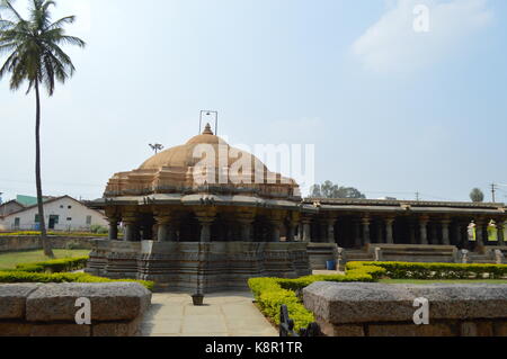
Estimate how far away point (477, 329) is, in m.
4.070
